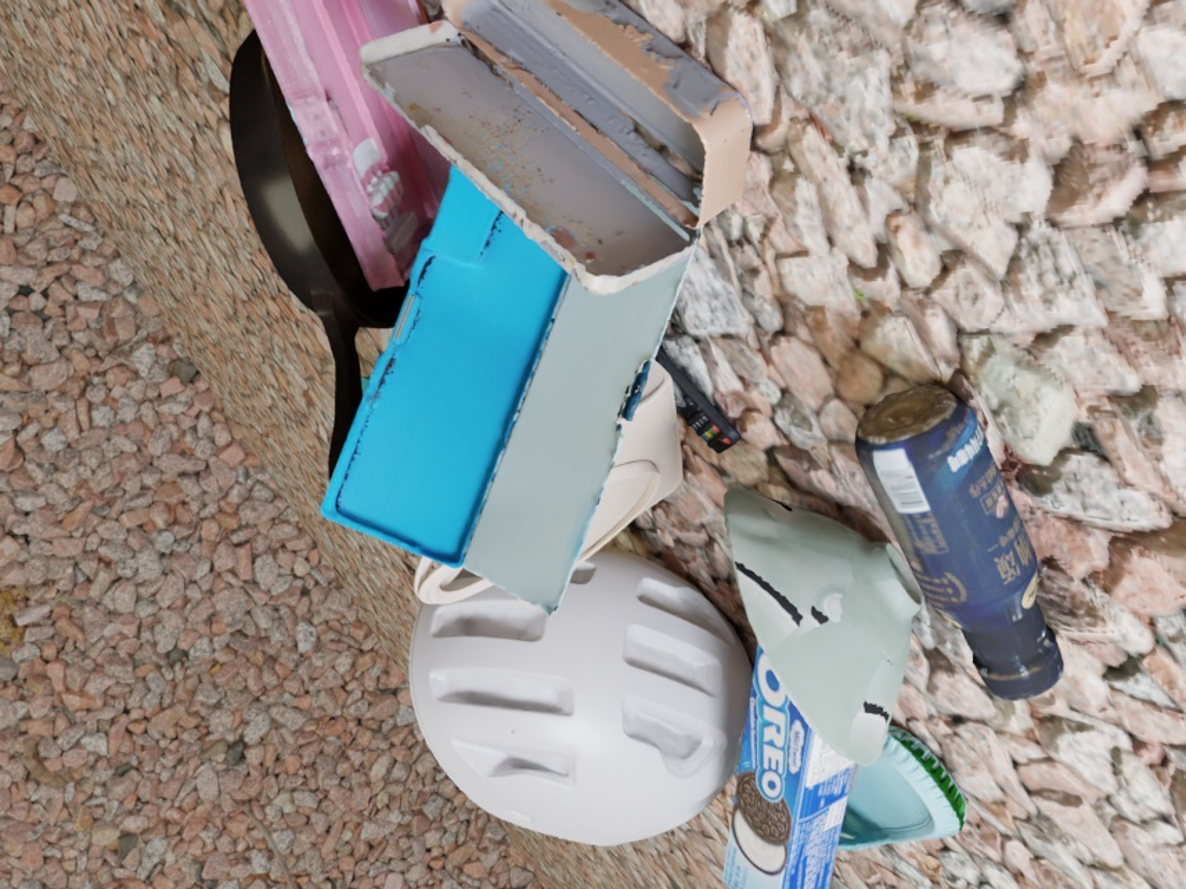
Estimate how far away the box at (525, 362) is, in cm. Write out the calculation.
Edges: (465, 174), (329, 520)
Real span ~ 20.8 cm
Apparent span = sqrt((465 - 329)**2 + (520 - 174)**2) = 372 px
Focal length ~ 1270 px
Depth = focal length * real span / apparent span = 1270 * 20.8 / 372 = 71.0 cm
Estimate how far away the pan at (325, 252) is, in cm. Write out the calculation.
Edges: (243, 40), (357, 407)
Real span ~ 25.4 cm
Apparent span = sqrt((357 - 243)**2 + (407 - 40)**2) = 384 px
Depth = focal length * real span / apparent span = 1270 * 25.4 / 384 = 84.0 cm
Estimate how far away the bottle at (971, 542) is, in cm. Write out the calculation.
Edges: (895, 391), (1037, 696)
Real span ~ 16.0 cm
Apparent span = sqrt((1037 - 895)**2 + (696 - 391)**2) = 336 px
Depth = focal length * real span / apparent span = 1270 * 16.0 / 336 = 60.5 cm
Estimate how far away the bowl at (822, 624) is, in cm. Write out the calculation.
Edges: (736, 485), (873, 761)
Real span ~ 17.3 cm
Apparent span = sqrt((873 - 736)**2 + (761 - 485)**2) = 308 px
Depth = focal length * real span / apparent span = 1270 * 17.3 / 308 = 71.3 cm
